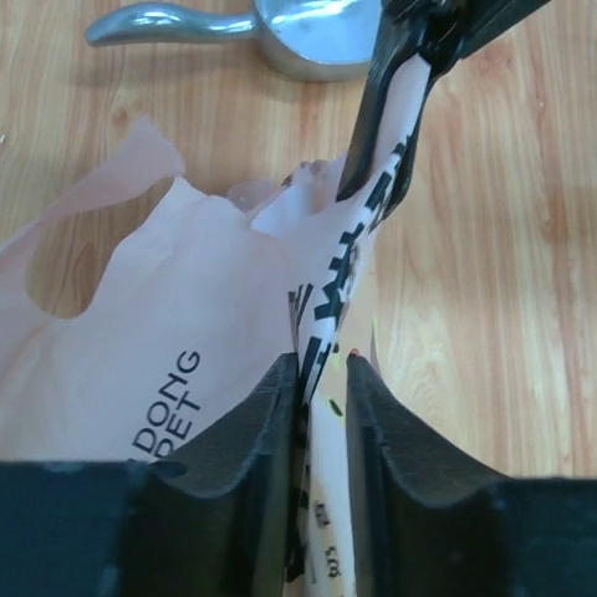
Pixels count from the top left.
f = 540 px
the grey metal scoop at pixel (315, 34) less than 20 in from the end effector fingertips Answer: Yes
